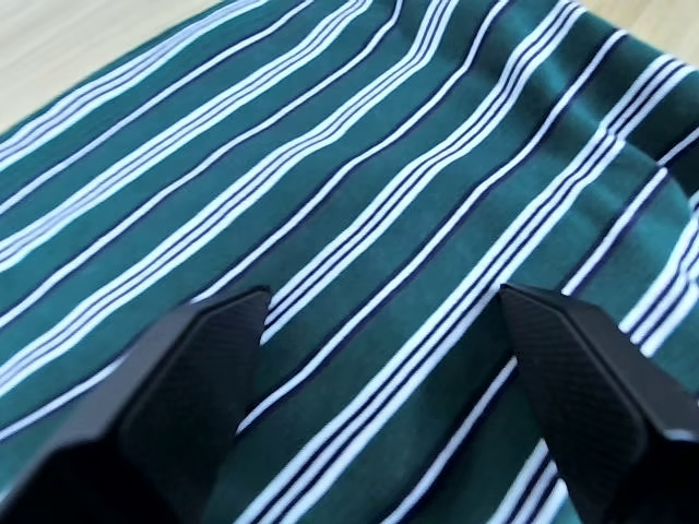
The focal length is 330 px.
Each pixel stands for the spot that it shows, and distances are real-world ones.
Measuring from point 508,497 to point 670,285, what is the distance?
7.5 cm

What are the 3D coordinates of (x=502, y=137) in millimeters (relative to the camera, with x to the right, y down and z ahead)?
(54, -54, 122)

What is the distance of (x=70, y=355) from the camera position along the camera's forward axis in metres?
0.103

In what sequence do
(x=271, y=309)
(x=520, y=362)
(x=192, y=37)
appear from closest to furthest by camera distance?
(x=520, y=362)
(x=271, y=309)
(x=192, y=37)

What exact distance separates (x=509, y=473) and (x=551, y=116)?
11.8 cm

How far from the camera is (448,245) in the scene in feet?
0.353

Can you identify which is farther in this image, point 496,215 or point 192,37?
point 192,37

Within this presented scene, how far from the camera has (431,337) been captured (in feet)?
0.317

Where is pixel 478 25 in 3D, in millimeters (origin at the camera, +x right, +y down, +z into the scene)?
(49, -102, 132)

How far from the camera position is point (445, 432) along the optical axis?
3.43 inches

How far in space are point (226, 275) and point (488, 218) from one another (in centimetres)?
8.9

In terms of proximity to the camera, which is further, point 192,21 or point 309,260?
point 192,21

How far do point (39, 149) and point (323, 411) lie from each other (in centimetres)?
15.5

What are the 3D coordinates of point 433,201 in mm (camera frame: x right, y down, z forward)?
(27, -28, 113)

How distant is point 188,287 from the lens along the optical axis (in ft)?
0.358

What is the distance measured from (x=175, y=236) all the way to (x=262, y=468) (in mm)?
82

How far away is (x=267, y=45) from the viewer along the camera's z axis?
0.150 metres

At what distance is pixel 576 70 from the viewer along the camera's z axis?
0.395 ft

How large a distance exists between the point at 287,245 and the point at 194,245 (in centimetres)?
3.3

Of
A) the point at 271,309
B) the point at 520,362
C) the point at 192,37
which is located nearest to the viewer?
the point at 520,362

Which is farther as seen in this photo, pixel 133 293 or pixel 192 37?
pixel 192 37

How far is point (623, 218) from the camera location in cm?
10.3

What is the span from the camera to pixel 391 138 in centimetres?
12.7
